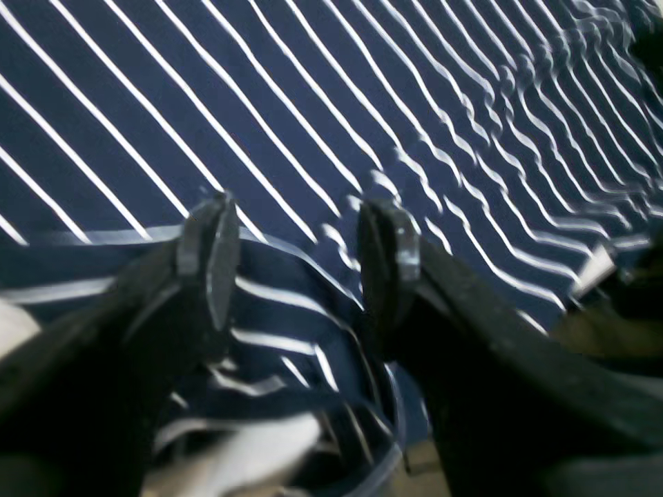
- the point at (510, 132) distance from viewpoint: 34cm
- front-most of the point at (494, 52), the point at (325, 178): the point at (325, 178)
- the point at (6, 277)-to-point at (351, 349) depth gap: 6cm
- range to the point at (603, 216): 36cm
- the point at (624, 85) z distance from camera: 40cm
